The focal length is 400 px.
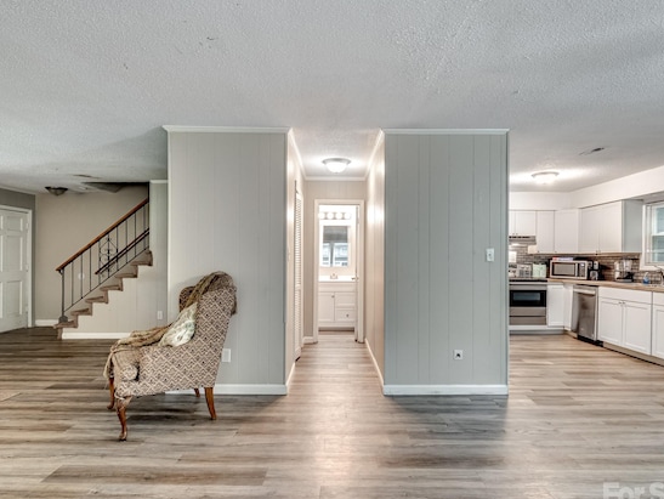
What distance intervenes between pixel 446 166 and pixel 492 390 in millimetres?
2091

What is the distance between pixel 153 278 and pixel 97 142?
8.26 feet

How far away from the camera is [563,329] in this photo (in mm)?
6546

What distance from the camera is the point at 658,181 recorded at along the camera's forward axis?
198 inches

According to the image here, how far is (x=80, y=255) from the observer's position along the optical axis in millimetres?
7142

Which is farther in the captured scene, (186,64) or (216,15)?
(186,64)

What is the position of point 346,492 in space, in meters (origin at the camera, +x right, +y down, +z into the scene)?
(0.08, 1.31, 2.11)

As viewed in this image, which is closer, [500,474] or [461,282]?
[500,474]

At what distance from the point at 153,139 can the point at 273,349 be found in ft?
7.89

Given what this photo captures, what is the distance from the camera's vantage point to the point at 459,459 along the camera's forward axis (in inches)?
96.0

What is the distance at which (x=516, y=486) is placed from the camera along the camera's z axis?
215 cm

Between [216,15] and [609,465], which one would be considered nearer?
[216,15]

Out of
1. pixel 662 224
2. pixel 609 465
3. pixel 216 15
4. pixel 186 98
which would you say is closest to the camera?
pixel 216 15

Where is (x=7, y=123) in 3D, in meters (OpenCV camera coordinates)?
(-2.88, -1.12, 3.66)

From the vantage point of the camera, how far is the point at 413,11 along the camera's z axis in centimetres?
195

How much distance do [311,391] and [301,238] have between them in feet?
7.20

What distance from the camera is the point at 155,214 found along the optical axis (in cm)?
625

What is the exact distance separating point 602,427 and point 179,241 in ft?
12.4

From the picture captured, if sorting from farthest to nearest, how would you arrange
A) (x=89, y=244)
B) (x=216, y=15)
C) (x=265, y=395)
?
(x=89, y=244), (x=265, y=395), (x=216, y=15)

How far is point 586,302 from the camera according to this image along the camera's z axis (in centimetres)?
598

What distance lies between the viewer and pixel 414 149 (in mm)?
3683

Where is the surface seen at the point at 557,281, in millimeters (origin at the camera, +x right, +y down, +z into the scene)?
(3765, 533, 6575)

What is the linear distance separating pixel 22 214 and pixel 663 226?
1037 cm
